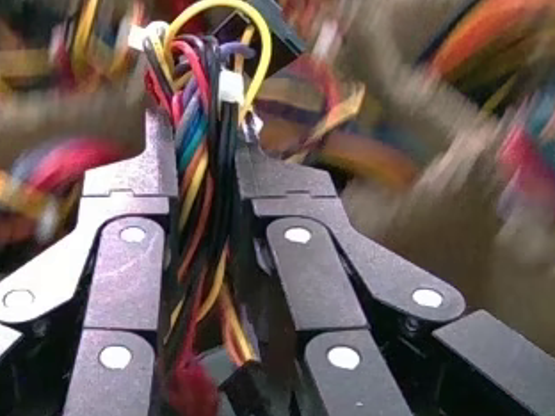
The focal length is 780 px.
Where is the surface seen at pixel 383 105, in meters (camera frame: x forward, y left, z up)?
(0.316, -0.041, 0.041)

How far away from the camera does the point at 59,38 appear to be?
27.2 centimetres

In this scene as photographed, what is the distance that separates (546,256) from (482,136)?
4.4cm

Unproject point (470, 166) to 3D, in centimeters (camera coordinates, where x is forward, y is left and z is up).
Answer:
(27.2, -6.3, 1.5)

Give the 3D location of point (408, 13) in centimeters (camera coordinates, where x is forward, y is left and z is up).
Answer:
(33.0, -5.4, 8.2)

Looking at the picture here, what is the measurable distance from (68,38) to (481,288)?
6.86 inches

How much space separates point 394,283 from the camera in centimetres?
11.0

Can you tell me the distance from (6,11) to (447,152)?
17.5cm

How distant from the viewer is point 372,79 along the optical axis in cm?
31.8

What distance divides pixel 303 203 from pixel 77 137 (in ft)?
0.566

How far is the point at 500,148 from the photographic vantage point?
260 mm

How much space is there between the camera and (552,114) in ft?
0.844

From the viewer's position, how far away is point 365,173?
0.278 meters

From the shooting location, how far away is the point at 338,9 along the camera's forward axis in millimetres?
306

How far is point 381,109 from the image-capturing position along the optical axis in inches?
12.44

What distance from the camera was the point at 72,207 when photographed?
232mm
